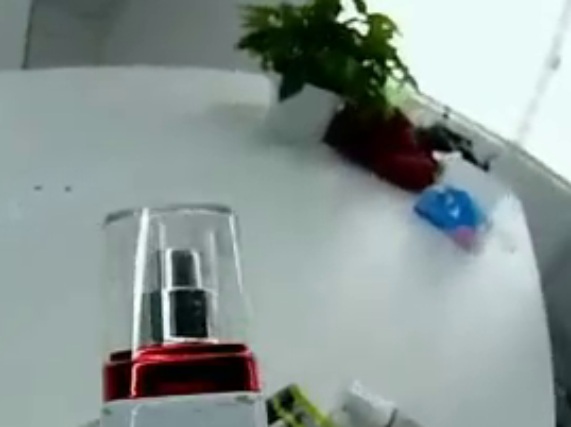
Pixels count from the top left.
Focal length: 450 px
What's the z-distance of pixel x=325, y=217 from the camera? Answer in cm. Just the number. 62.4
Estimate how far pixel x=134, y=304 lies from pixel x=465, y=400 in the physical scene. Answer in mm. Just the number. 381
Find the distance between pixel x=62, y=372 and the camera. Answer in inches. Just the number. 9.6
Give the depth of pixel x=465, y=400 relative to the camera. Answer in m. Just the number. 0.381
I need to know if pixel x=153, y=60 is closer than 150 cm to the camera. No.
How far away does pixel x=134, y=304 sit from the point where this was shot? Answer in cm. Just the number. 10.1
